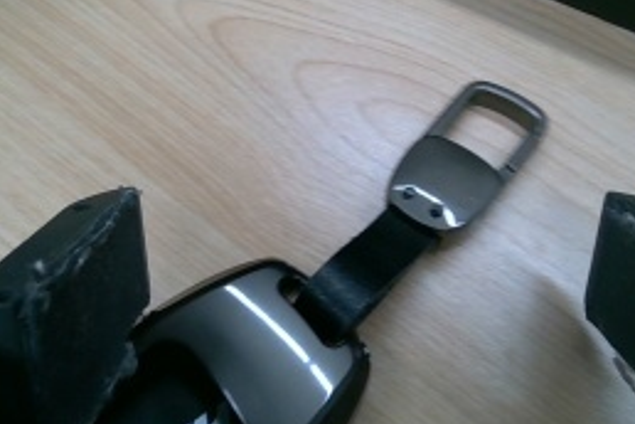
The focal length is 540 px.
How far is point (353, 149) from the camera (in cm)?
12.4
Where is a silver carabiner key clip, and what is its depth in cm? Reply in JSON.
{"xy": [444, 188], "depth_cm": 11.1}
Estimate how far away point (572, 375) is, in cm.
9.7
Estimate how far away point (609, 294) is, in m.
0.084
